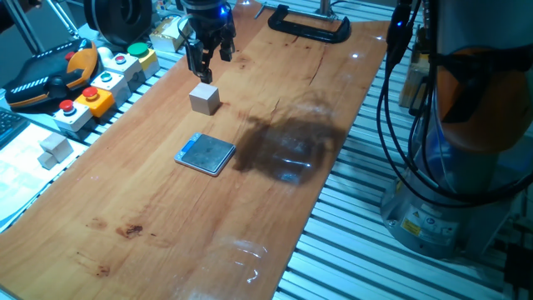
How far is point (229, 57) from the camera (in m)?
0.862
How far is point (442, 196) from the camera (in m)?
0.672
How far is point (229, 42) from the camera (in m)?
0.834
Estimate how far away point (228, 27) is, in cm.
82.3
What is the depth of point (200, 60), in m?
0.751
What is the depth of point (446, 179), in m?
0.664
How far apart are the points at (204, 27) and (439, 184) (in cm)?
51.5
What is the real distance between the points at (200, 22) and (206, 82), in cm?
13.0
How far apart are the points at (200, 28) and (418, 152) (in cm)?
47.0
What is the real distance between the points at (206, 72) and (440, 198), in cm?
51.1
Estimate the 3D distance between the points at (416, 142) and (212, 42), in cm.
44.0
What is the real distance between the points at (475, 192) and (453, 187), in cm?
3.9
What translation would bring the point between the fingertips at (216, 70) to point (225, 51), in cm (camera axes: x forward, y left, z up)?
0.8, -1.8, 4.4
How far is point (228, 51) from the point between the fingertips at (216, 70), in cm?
5.0
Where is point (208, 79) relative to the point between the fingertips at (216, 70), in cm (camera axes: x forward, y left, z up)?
-4.1, 1.2, -2.8
